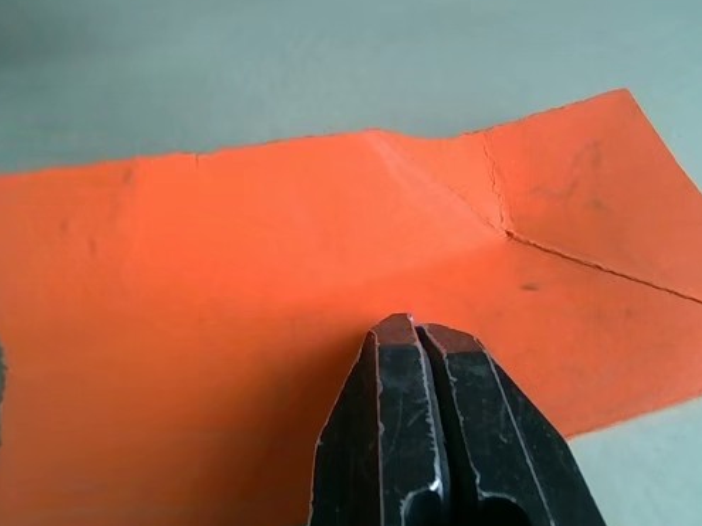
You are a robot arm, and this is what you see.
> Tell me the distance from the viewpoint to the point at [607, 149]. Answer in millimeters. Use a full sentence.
The point at [607, 149] is at a depth of 135 mm.
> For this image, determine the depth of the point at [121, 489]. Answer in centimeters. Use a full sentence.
Looking through the camera, the point at [121, 489] is about 8.6 cm away.
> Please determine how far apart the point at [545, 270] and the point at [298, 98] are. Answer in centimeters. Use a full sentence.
Between the point at [545, 270] and the point at [298, 98], the distance is 9.0 cm.
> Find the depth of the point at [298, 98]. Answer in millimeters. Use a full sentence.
In camera coordinates, the point at [298, 98] has a depth of 166 mm.
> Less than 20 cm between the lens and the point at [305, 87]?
yes
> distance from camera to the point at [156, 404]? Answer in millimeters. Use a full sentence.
The estimated depth of the point at [156, 404] from the camera is 94 mm.
